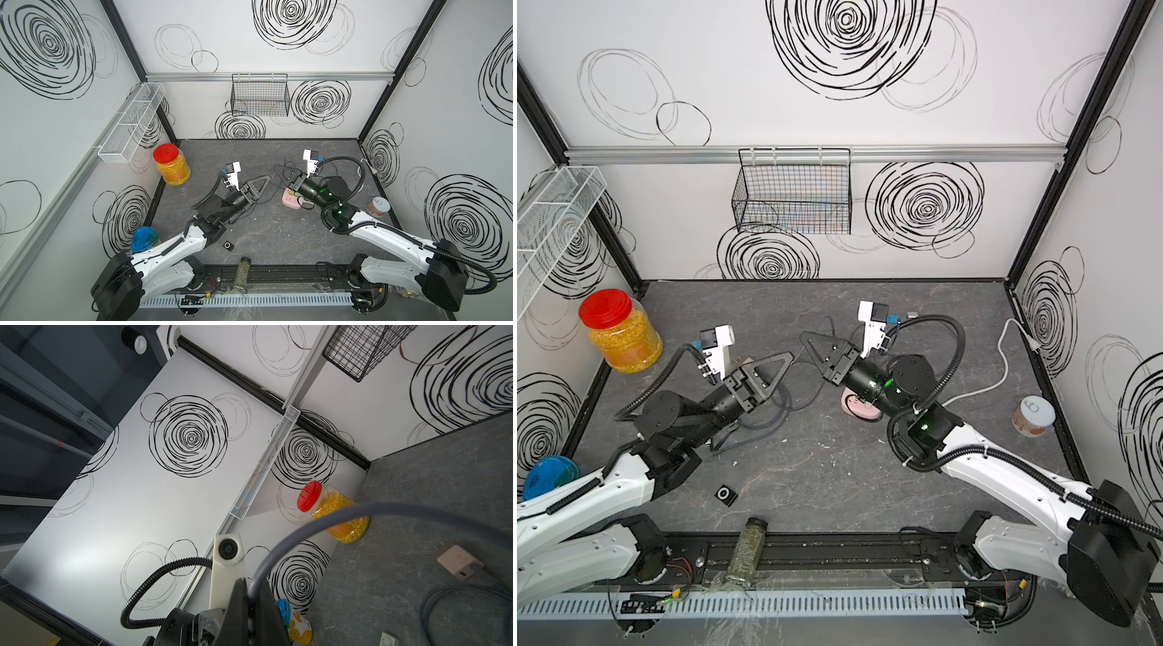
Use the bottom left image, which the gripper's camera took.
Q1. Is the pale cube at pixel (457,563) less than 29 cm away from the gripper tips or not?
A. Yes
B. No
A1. B.

